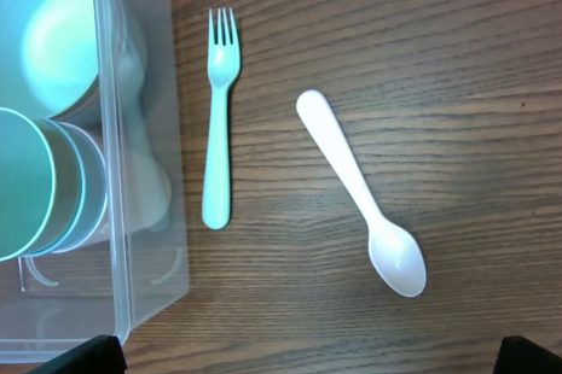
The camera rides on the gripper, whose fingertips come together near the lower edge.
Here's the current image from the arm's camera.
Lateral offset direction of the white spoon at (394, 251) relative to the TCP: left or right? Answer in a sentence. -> To bring the tool in line with the white spoon at (394, 251), nudge it right.
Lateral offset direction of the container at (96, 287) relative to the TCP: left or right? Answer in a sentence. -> To bring the tool in line with the container at (96, 287), nudge it left.
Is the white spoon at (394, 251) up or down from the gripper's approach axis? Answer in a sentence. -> To aim directly at the white spoon at (394, 251), the end effector must shift, in its own frame, down.
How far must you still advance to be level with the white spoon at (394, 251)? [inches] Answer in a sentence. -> The remaining forward travel before the fingers are even with the white spoon at (394, 251) is 6.3 in.
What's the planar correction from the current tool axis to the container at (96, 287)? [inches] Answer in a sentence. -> The in-plane displacement from the gripper axis to the container at (96, 287) amounts to 6.9 in left and 4.7 in down.
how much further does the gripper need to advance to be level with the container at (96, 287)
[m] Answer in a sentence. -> For the fingertips to be even with the container at (96, 287), the arm must advance 0.198 m.
